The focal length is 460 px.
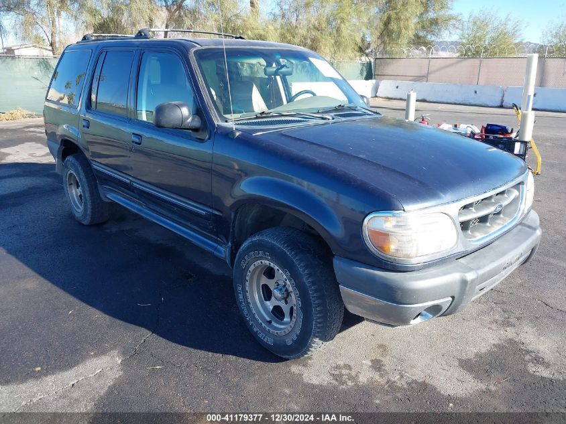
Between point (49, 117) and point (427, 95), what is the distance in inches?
838

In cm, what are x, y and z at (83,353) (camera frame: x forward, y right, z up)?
(308, -133, -95)

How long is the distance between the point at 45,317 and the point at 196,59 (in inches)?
89.2

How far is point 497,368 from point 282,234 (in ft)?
5.28

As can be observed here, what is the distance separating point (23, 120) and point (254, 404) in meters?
16.7

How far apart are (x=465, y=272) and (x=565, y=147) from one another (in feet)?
31.7

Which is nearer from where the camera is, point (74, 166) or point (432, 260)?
point (432, 260)

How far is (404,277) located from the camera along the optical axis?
236cm

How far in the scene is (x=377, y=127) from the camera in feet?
11.2

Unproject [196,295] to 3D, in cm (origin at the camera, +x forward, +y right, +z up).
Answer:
(382, -72, -69)

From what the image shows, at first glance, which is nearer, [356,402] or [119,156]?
[356,402]

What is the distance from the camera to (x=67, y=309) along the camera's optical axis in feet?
11.9

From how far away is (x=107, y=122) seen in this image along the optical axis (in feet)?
14.2

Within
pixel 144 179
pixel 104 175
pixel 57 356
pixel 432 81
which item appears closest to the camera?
pixel 57 356

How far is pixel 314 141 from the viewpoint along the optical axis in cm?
295

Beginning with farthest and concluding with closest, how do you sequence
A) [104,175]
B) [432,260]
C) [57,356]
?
[104,175]
[57,356]
[432,260]

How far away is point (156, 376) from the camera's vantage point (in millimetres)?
2852

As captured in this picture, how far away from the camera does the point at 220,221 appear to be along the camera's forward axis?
10.8ft

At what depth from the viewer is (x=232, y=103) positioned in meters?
3.41

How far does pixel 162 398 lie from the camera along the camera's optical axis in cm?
267

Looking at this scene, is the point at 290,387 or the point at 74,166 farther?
the point at 74,166

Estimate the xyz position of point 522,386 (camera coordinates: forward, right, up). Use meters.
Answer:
(2.74, 1.42, -1.04)

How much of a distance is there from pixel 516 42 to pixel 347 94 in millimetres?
37006
